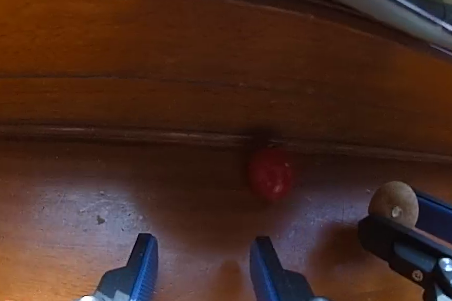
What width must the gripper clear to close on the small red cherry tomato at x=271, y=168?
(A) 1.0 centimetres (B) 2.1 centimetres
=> B
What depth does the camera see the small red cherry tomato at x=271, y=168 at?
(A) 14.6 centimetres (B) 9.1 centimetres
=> A
